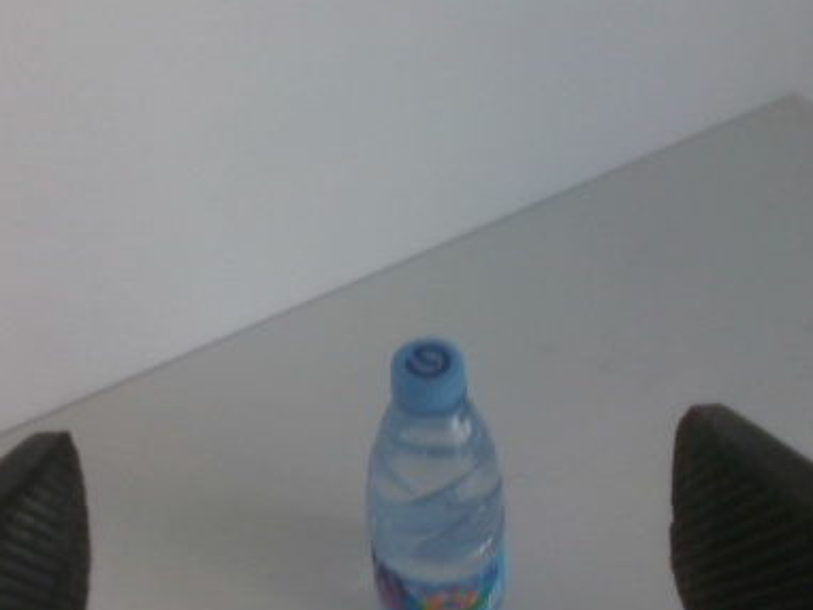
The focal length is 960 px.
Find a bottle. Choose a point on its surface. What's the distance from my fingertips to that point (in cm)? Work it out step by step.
Where the fingertips would meet: pixel (393, 492), depth ≈ 11.9 cm
Bottle: pixel (434, 485), depth ≈ 41.8 cm
Forward = object depth − fingertip depth = 41.8 − 11.9 = 29.9 cm
Right of the fingertips ≈ 2.8 cm
Down from the fingertips ≈ 7.5 cm
Total distance = √(forward² + right² + down²) = √(29.9² + 2.8² + 7.5²) = 31.0 cm
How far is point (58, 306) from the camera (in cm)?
60.9
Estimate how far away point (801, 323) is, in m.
0.623
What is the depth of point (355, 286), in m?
0.711
